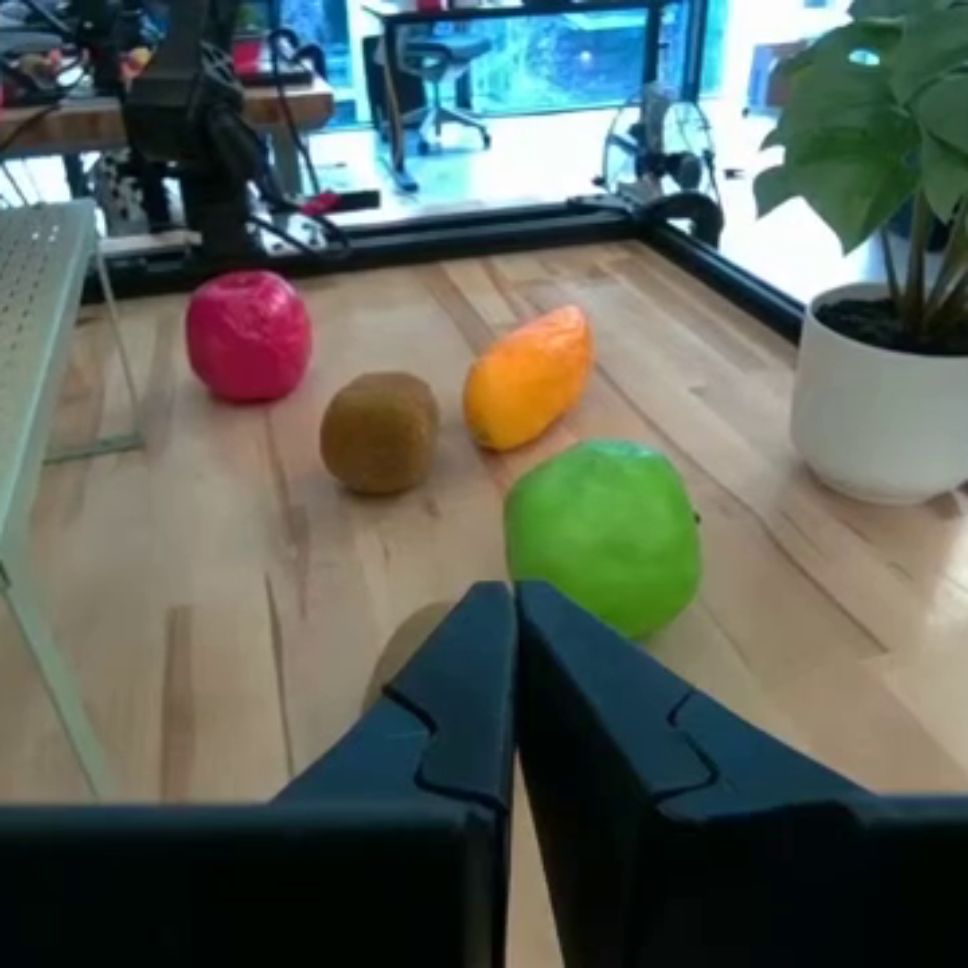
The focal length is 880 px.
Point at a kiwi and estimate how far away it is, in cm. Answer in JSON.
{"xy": [380, 418], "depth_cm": 42.1}
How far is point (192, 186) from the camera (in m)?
0.69
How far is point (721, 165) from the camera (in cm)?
371.5
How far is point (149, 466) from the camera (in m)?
0.48
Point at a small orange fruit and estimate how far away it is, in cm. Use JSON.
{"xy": [522, 388], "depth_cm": 46.2}
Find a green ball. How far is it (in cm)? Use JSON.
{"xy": [600, 528], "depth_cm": 30.9}
